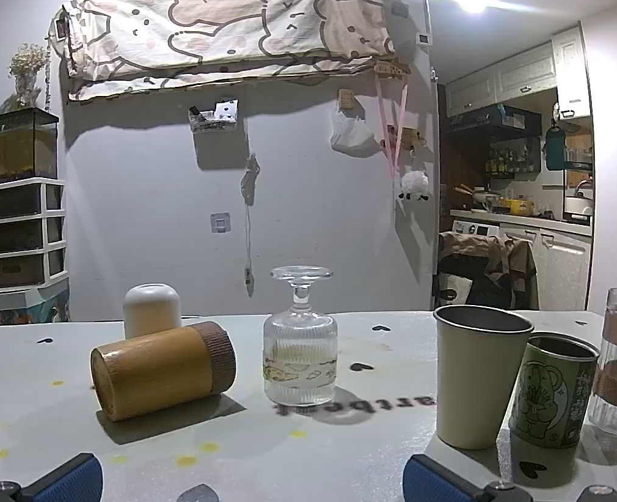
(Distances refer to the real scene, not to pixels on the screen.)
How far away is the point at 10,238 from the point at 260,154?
2.358 ft

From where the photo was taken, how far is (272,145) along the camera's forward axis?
1.294m

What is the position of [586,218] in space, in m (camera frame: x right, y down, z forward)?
(1.412, -0.240, 2.020)

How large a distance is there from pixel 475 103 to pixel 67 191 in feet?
9.290

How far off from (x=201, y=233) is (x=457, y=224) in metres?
2.478

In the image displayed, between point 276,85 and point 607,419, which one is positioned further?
point 276,85

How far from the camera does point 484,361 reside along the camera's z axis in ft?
1.016

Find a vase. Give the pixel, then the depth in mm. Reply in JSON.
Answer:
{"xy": [27, 79], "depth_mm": 1063}

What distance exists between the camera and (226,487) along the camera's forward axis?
271 millimetres

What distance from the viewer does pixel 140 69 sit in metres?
1.167

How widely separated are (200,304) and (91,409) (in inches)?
36.74

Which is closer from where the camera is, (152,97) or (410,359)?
(410,359)

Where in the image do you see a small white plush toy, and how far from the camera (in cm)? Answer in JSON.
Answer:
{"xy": [414, 185], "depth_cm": 133.8}

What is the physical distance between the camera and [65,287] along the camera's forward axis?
3.897 ft

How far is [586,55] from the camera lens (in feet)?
5.954

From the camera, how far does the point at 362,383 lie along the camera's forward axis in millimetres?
466

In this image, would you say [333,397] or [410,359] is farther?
[410,359]

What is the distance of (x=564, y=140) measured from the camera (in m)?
2.658

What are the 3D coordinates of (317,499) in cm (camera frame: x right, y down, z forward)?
(0.9, 15.8, 26.3)

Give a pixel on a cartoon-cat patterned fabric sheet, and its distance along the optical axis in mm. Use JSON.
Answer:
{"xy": [230, 22], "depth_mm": 1208}
